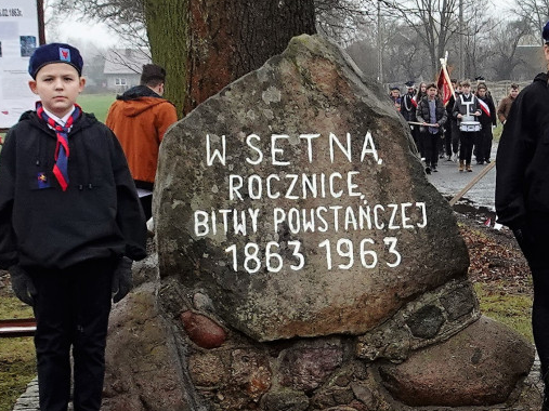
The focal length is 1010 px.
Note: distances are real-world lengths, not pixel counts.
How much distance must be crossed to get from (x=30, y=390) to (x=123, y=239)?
61.0 inches

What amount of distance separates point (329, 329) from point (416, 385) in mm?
483

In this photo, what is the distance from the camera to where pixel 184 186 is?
4806 mm

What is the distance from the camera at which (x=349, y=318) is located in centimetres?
486

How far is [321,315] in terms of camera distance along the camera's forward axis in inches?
190

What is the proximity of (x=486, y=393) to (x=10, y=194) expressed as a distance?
240cm

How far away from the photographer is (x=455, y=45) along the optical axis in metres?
55.2

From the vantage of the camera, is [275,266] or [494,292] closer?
[275,266]

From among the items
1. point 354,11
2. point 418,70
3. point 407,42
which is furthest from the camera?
point 418,70

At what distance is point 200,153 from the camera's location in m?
4.83

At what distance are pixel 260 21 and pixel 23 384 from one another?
2.79 metres

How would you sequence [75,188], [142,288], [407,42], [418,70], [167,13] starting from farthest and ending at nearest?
[418,70] → [407,42] → [167,13] → [142,288] → [75,188]

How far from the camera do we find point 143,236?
4.41 m

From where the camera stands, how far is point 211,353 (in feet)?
15.8

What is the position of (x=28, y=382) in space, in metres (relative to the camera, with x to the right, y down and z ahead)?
(-1.41, 1.02, 5.80)

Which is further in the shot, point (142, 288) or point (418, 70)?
point (418, 70)

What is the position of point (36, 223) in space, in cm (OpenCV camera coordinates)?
(-100, 8, 421)

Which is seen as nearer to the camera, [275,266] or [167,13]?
[275,266]

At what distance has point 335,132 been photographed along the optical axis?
194 inches

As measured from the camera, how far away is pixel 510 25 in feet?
194

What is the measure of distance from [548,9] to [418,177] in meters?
51.7

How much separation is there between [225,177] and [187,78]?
2140 mm

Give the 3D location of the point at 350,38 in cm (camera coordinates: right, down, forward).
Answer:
(248, -550, 3328)
